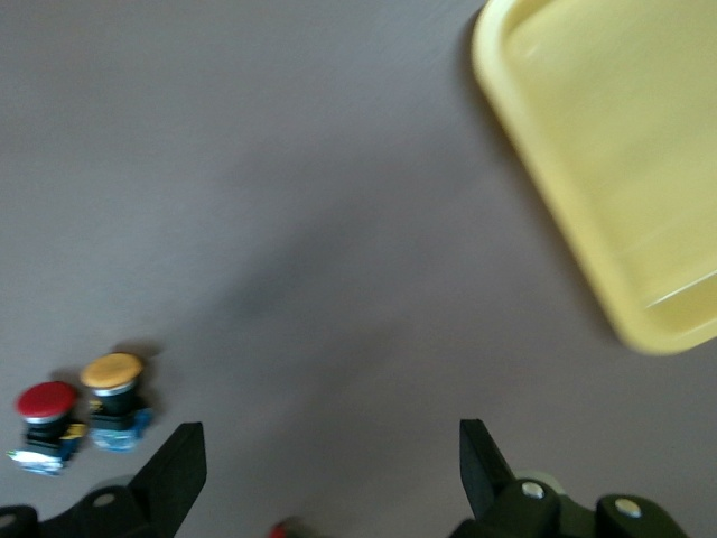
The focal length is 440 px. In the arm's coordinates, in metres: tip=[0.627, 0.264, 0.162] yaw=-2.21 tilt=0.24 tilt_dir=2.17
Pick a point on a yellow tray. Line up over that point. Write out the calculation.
Yellow tray: pixel (605, 123)
Spot straight below the gripper: (362, 275)
Gap right in the picture ≈ 0.156 m
Gap up in the picture ≈ 0.105 m
Picture right, in the arm's axes = (cos(yaw), sin(yaw)) = (cos(-2.21), sin(-2.21)) = (-0.597, -0.803)
Picture up, in the arm's axes = (-sin(yaw), cos(yaw)) = (0.803, -0.597)
Move = gap right × picture right + gap up × picture up = 0.156 × (-0.597, -0.803) + 0.105 × (0.803, -0.597) = (-0.009, -0.188) m
New position = tip + move = (0.627, 0.264) + (-0.009, -0.188) = (0.618, 0.076) m
Length of the move = √((-0.009)² + (-0.188)²) = 0.188 m
Lined up already (within 0.02 m)? 0.188 ≥ 0.02, so no
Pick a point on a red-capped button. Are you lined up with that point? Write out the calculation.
Red-capped button: pixel (46, 409)
Spot straight below the gripper: (362, 275)
Gap right in the picture ≈ -0.255 m
Gap up in the picture ≈ -0.108 m
Picture right, in the arm's axes = (cos(yaw), sin(yaw)) = (cos(-2.21), sin(-2.21)) = (-0.597, -0.803)
Picture up, in the arm's axes = (-sin(yaw), cos(yaw)) = (0.803, -0.597)
Move = gap right × picture right + gap up × picture up = -0.255 × (-0.597, -0.803) + (-0.108) × (0.803, -0.597) = (0.066, 0.269) m
New position = tip + move = (0.627, 0.264) + (0.066, 0.269) = (0.693, 0.533) m
Length of the move = √(0.066² + 0.269²) = 0.277 m
Lined up (within 0.02 m)? 0.277 ≥ 0.02, so no
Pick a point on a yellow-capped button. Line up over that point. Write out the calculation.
Yellow-capped button: pixel (113, 382)
Spot straight below the gripper: (362, 275)
Gap right in the picture ≈ -0.192 m
Gap up in the picture ≈ -0.080 m
Picture right, in the arm's axes = (cos(yaw), sin(yaw)) = (cos(-2.21), sin(-2.21)) = (-0.597, -0.803)
Picture up, in the arm's axes = (-sin(yaw), cos(yaw)) = (0.803, -0.597)
Move = gap right × picture right + gap up × picture up = -0.192 × (-0.597, -0.803) + (-0.080) × (0.803, -0.597) = (0.050, 0.202) m
New position = tip + move = (0.627, 0.264) + (0.050, 0.202) = (0.677, 0.466) m
Length of the move = √(0.050² + 0.202²) = 0.208 m
Lined up already (within 0.02 m)? 0.208 ≥ 0.02, so no
